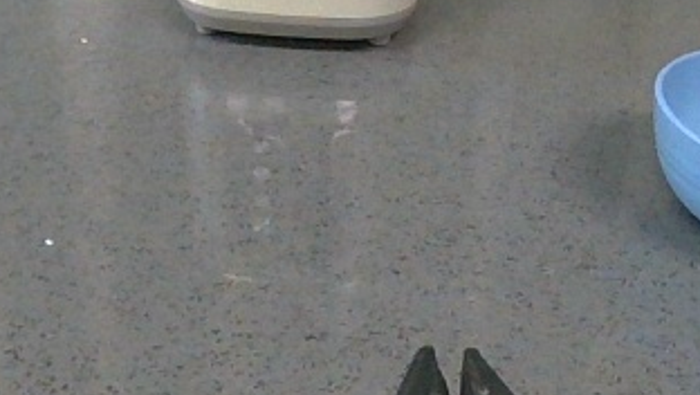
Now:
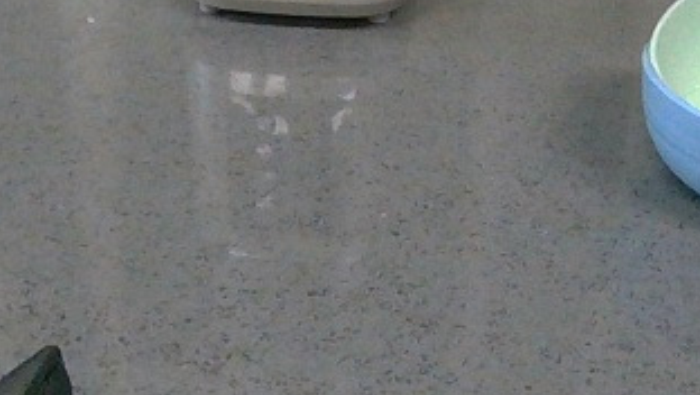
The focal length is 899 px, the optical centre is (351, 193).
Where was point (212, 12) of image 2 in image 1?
[209, 33]
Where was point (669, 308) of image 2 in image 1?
[681, 354]
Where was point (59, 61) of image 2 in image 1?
[51, 85]
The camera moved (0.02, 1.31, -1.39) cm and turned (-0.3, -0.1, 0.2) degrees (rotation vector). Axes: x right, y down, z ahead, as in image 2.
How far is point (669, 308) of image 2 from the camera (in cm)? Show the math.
In image 1: (681, 354)
Lens distortion: small
Corrected for the turn = (681, 354) rotated by (0.3, 0.1, -0.2) degrees = (683, 348)
Parallax in y = 348 - 308 = 40 px
Pixels from centre = 348 - 193 = 155 px
Depth = (focal length * move down - pixels from centre * move ahead) / parallax = (899 * 1.31 - 155 * (-1.39)) / 40 = (1177.69 - (-215.45)) / 40 = 1393.14 / 40 = 34.8 cm
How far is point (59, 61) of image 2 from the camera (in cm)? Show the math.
In image 1: (51, 85)
Lens distortion: small
Corrected for the turn = (51, 85) rotated by (0.3, 0.1, -0.2) degrees = (52, 81)
Parallax in y = 81 - 61 = 20 px
Pixels from centre = 81 - 193 = -112 px
Depth = (focal length * move down - pixels from centre * move ahead) / parallax = (899 * 1.31 - (-112) * (-1.39)) / 20 = (1177.69 - 155.68) / 20 = 1022.01 / 20 = 51.1 cm
